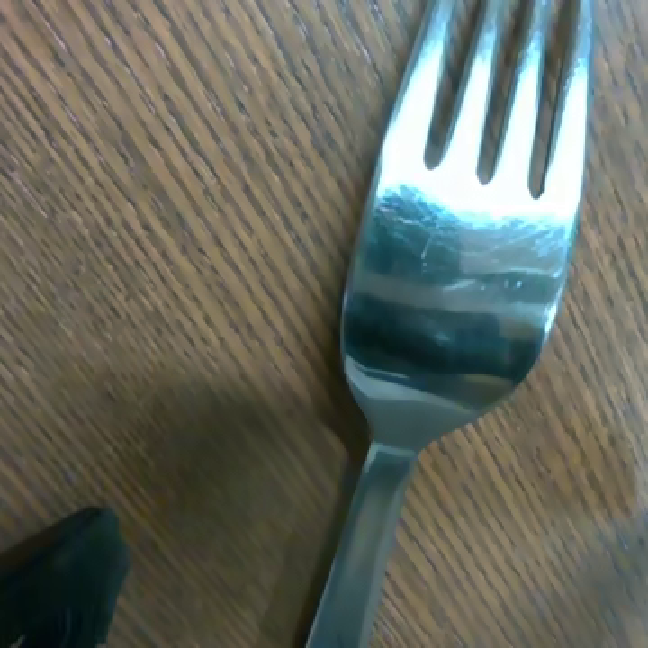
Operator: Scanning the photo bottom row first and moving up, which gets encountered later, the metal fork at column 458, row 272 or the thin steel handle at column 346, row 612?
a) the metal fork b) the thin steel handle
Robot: a
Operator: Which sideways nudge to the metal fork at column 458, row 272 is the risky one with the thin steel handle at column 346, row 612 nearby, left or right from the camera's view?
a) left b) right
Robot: a
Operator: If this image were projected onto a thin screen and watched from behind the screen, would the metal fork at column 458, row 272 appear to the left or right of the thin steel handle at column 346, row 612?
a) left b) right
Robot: a
